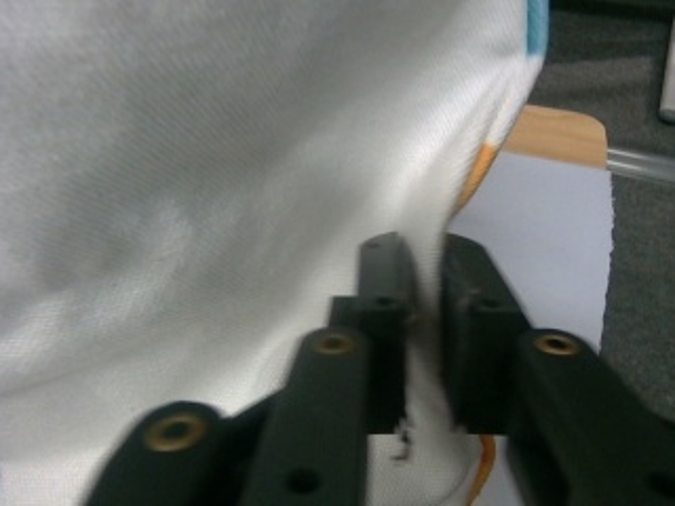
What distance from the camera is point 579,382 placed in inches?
2.30

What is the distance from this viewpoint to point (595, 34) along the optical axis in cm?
137.1

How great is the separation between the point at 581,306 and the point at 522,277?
35 millimetres

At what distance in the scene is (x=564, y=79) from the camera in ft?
4.19

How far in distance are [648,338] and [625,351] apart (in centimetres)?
5.6

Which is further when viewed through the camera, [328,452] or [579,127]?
[579,127]

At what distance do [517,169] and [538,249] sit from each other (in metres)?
0.07

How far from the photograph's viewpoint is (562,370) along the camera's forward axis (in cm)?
6.1

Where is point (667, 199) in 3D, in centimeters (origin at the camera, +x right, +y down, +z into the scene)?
(76.4, -12.5, 99.8)

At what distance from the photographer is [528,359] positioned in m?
0.07

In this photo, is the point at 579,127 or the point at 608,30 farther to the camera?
the point at 608,30

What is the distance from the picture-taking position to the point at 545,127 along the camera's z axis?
0.34 metres

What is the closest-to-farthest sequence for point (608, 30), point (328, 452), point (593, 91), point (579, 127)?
point (328, 452), point (579, 127), point (593, 91), point (608, 30)

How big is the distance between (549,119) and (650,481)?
0.36 meters

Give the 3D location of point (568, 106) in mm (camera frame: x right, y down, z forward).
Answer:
(637, -405, 1212)

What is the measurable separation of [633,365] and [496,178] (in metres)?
0.73

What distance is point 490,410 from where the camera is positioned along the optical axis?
0.08m

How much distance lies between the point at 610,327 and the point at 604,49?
3.088 ft

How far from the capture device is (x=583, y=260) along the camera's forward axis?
256mm

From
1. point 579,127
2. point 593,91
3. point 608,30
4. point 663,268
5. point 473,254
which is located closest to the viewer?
point 473,254

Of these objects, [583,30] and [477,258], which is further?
[583,30]

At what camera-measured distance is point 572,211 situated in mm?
276

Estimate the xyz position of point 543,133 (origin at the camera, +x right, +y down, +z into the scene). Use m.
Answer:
(0.158, -0.092, 0.340)
